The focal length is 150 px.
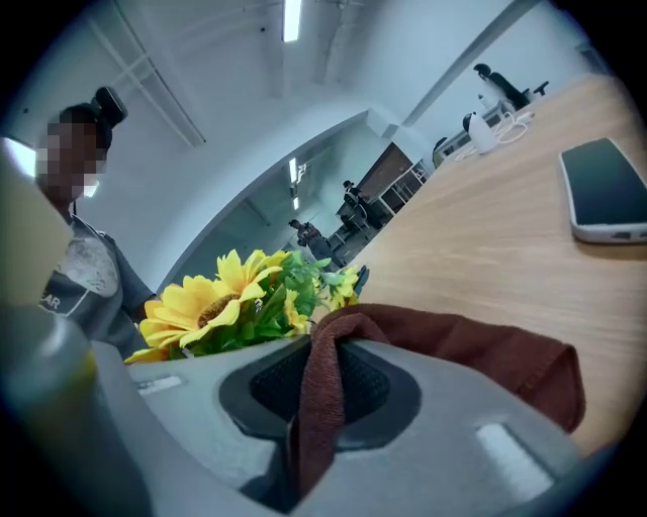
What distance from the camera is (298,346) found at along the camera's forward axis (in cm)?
8.8

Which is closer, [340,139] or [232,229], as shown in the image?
[340,139]

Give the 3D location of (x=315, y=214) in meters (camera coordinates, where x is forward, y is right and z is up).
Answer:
(5.683, -0.386, 1.755)

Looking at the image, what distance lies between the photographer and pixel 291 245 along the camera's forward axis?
5.804 metres

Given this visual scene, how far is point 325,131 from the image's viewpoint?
2035mm

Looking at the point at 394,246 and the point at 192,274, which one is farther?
the point at 192,274

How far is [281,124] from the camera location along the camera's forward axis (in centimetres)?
188.1

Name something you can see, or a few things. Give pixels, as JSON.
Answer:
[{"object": "brown cloth", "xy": [476, 352]}]

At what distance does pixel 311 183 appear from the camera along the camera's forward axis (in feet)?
18.412

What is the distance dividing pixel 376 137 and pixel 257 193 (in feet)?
11.875

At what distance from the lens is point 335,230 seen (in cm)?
580.0

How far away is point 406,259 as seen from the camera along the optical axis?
9.79 inches

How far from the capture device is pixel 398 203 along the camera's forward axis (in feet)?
12.198

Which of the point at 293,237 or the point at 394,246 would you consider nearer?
the point at 394,246

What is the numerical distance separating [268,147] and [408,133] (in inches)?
100.06

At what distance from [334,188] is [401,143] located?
3245 mm

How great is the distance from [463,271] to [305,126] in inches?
111.61

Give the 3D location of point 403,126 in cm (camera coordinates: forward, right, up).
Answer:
(214.5, 146.6, 252.7)
